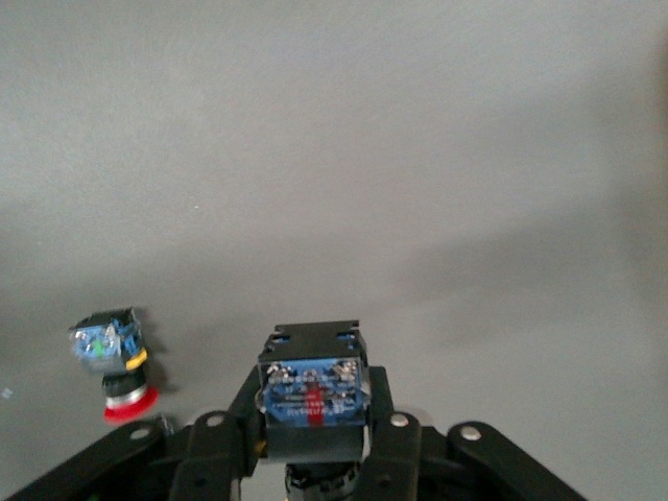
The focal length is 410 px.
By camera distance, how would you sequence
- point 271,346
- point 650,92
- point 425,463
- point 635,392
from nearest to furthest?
point 425,463, point 271,346, point 650,92, point 635,392

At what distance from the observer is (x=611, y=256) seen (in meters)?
0.276

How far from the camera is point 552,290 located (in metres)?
0.287

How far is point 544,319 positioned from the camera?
294 mm

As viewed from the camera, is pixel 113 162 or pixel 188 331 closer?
pixel 113 162

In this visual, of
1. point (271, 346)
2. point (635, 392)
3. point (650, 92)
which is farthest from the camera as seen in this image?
point (635, 392)

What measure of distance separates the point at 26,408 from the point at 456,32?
444mm

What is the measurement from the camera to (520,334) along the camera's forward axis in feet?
0.981

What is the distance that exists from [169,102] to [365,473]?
0.251 metres

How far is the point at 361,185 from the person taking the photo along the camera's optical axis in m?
0.270

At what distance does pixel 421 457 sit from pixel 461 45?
229mm

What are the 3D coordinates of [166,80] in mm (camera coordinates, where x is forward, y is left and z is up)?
(254, 108, 109)

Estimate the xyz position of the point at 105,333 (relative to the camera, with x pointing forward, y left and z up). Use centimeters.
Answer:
(28.7, 16.5, -5.8)

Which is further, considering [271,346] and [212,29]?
[212,29]

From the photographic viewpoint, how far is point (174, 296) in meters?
0.304

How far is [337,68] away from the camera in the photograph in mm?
247

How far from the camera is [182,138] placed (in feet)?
0.871

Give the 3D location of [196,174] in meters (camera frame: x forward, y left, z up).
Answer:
(0.273, 0.095, 0.052)

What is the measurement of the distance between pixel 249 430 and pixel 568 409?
11.62 inches

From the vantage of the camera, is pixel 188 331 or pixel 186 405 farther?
pixel 186 405

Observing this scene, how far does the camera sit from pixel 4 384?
1.112ft

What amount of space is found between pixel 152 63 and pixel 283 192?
11.4 centimetres

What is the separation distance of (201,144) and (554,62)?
0.225 meters
